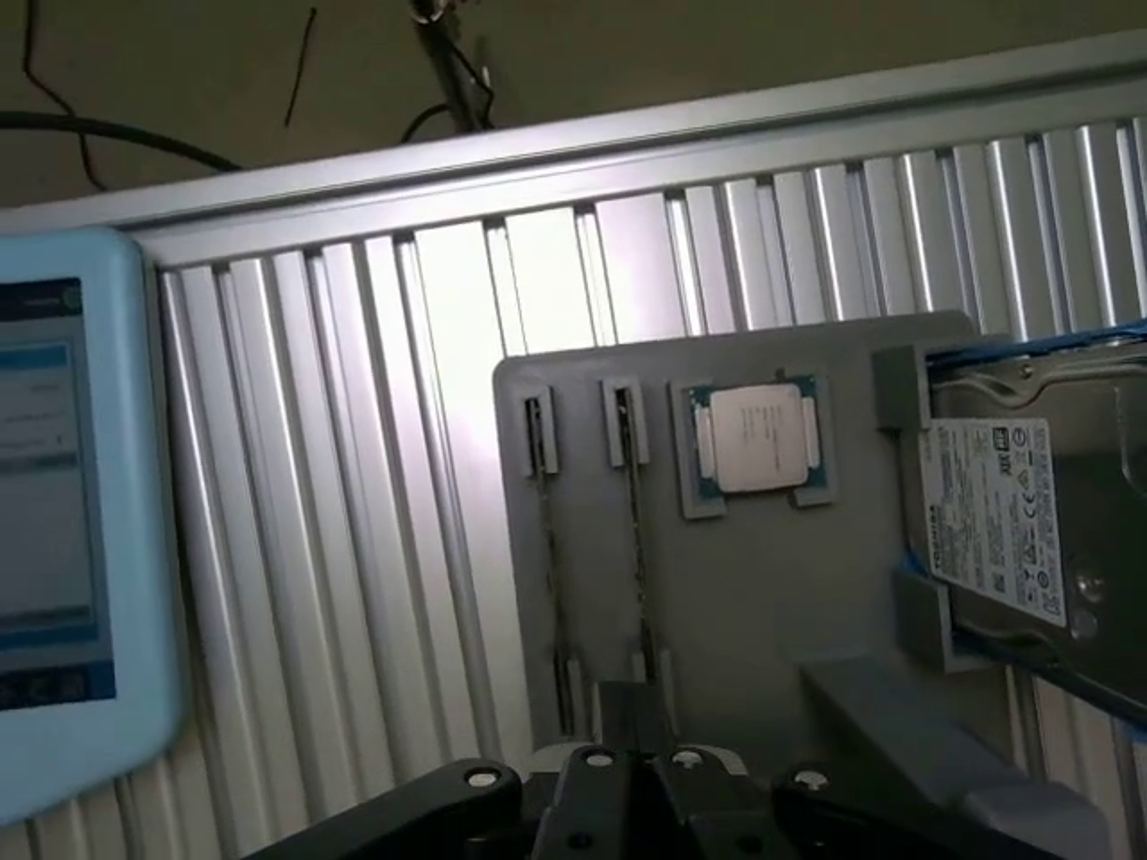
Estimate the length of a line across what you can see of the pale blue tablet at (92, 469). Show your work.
True span ~ 21.5 cm
Opposite edges: (92, 230), (92, 785)
Span in the image = 785 - 230 = 555 px
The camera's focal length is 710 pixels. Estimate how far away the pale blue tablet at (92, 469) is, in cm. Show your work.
Distance from the camera = focal length * true span / span in the image = 710 * 21.5 / 555 = 27.5 cm
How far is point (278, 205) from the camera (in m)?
0.309
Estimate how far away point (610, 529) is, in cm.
30.0
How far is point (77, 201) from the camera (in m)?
0.301
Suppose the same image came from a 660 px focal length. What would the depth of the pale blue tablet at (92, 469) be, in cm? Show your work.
Distance from the camera = focal length * true span / span in the image = 660 * 21.5 / 555 = 25.6 cm
